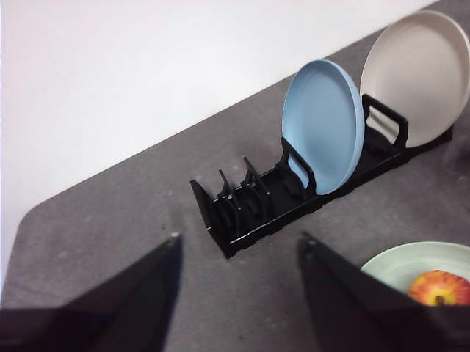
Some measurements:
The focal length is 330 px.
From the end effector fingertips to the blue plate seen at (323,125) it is 42.8 cm.
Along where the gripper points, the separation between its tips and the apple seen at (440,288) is 15.2 cm.
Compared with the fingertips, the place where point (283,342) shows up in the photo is lower.
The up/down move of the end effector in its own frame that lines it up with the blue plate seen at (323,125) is 3.6 cm down.
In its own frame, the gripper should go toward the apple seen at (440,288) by 19.4 cm right and 14.4 cm down.
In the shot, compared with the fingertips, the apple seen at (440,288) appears lower.
